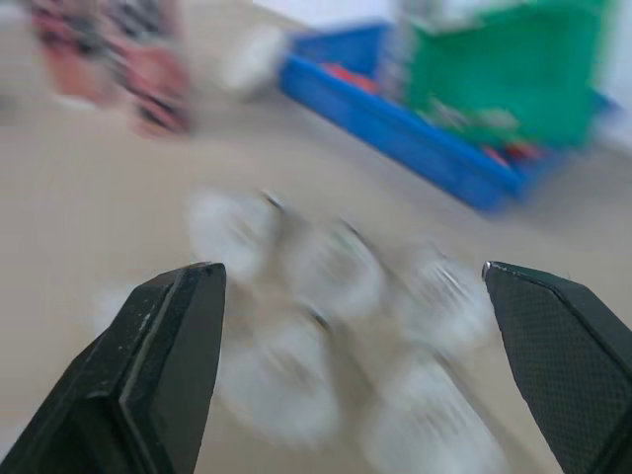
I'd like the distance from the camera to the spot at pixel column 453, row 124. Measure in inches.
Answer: 16.9 inches
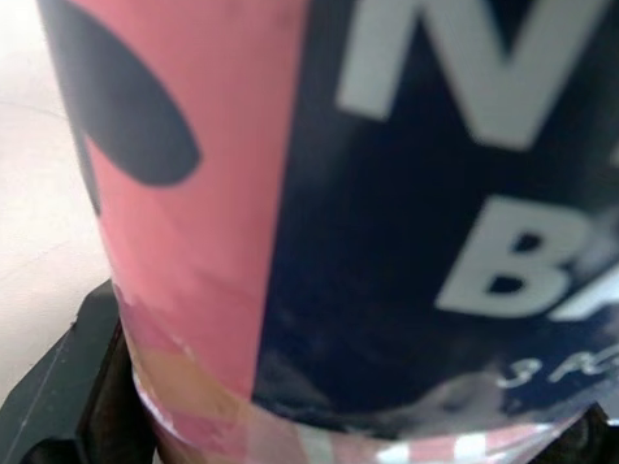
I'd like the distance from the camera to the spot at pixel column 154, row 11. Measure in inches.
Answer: 1.4 inches
